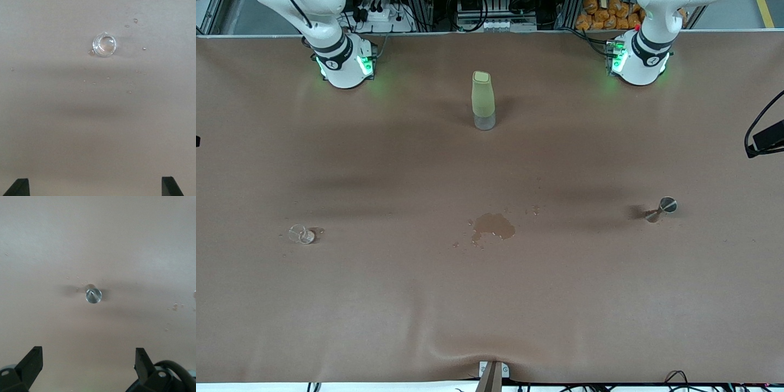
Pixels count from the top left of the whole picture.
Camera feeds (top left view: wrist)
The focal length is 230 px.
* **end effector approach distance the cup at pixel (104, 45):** 0.404 metres
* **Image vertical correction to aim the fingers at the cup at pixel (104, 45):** up
